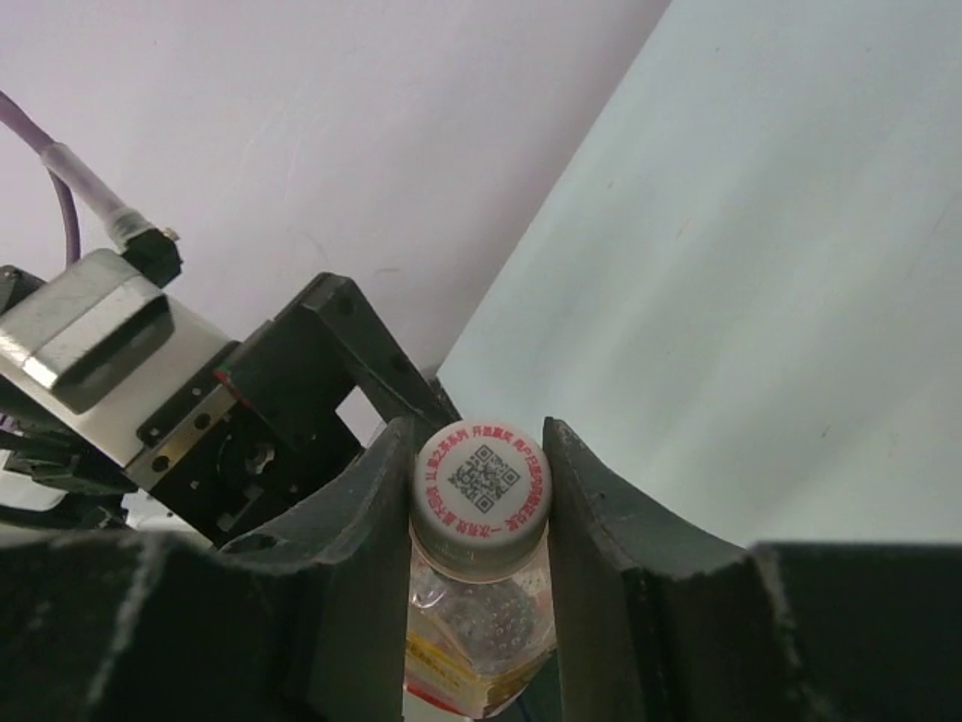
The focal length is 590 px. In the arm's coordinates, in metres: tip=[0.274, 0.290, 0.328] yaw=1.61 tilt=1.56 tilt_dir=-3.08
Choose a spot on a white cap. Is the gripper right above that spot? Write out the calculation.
White cap: at (481, 482)
Spot straight below the gripper: (931, 628)
Error right in the picture ≈ 0.013 m, ignoring height (the point only appears left of the landing spot because of the viewpoint)
Error up in the picture ≈ -0.024 m, ignoring height (the point only appears above the landing spot because of the viewpoint)
Picture right, in the arm's axes = (cos(yaw), sin(yaw)) = (cos(1.61), sin(1.61)) = (-0.039, 0.999)
Picture up, in the arm's axes = (-sin(yaw), cos(yaw)) = (-0.999, -0.039)
Move = error right × picture right + error up × picture up = 0.013 × (-0.039, 0.999) + (-0.024) × (-0.999, -0.039) = (0.023, 0.014) m
Target = tip + move = (0.274, 0.290) + (0.023, 0.014) = (0.297, 0.304) m
Distance to move = √(0.023² + 0.014²) = 0.027 m
Lined up (within 0.02 m)? 0.027 ≥ 0.02, so no
